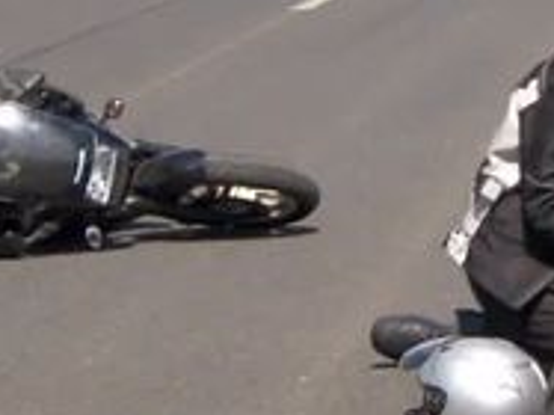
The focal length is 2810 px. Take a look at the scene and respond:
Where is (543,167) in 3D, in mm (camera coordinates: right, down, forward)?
(648, -97, 6801)

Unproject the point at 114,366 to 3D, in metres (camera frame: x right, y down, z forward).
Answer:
(-0.44, 0.43, 7.64)

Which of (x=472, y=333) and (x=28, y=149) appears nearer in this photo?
(x=472, y=333)

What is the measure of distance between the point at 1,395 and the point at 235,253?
2282mm

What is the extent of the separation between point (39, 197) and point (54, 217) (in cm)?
15

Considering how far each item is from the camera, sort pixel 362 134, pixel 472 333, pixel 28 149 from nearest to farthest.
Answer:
pixel 472 333 → pixel 28 149 → pixel 362 134

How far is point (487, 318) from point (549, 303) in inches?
11.2

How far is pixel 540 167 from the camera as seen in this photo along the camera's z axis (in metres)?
6.81

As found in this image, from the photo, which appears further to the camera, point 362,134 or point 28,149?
point 362,134

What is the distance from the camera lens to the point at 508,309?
6922 mm

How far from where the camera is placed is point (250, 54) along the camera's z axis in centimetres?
1555

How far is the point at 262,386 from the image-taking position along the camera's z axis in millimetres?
7375

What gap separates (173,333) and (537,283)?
154cm

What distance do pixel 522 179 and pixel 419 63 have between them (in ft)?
26.9

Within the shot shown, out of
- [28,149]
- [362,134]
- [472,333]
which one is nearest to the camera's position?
[472,333]

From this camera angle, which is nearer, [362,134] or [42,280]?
[42,280]

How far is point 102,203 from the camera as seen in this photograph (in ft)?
30.2

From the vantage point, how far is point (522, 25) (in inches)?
670

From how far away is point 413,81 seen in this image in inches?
558

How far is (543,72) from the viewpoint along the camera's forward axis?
22.9 ft

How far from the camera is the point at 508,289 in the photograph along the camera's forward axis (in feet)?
22.6

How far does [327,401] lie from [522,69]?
301 inches

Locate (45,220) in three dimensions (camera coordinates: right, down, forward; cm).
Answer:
(-75, 4, 916)
